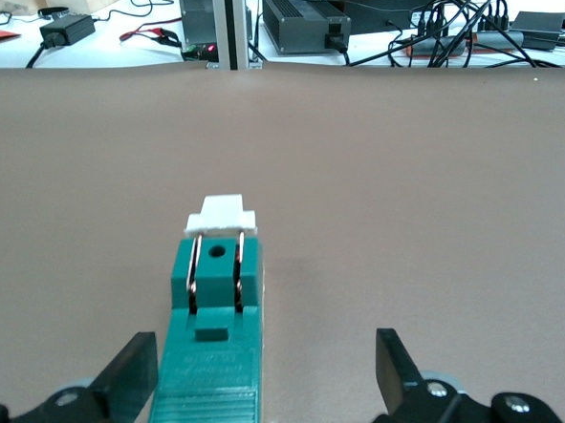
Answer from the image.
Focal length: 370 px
1. From the jaws, how far left or right is the switch at (212, 348)? (in centimeters) Answer in JSON. Positive means right.
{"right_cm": -2.3}
